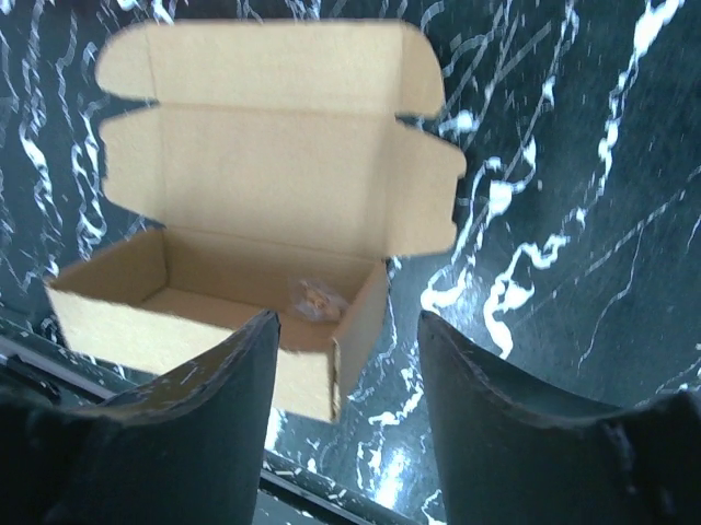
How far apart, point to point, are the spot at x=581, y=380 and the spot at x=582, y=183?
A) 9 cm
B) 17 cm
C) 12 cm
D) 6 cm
C
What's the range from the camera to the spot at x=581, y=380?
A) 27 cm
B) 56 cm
A
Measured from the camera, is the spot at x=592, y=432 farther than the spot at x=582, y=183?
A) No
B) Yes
A
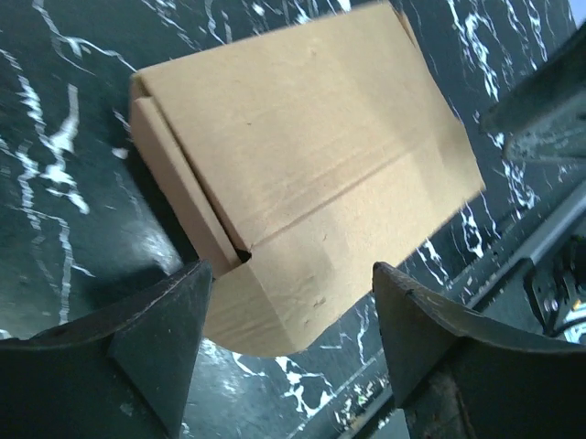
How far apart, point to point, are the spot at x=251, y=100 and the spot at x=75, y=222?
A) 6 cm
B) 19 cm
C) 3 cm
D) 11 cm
D
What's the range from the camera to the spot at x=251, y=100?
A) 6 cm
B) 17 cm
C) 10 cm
B
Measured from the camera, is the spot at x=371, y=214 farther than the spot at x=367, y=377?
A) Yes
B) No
B
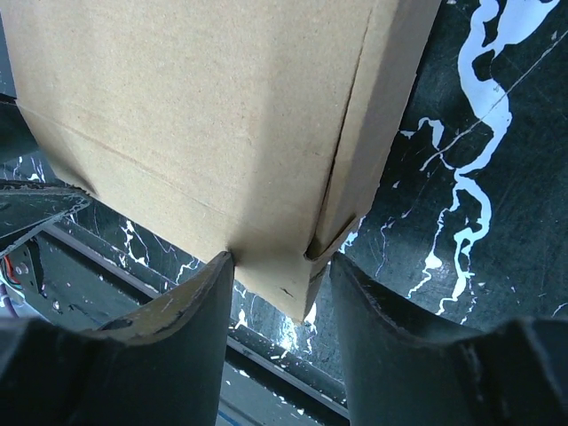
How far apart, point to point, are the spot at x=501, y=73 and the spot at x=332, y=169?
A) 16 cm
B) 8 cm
B
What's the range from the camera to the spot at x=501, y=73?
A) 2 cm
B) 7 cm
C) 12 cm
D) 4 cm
C
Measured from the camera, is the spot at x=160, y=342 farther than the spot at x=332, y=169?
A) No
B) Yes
A
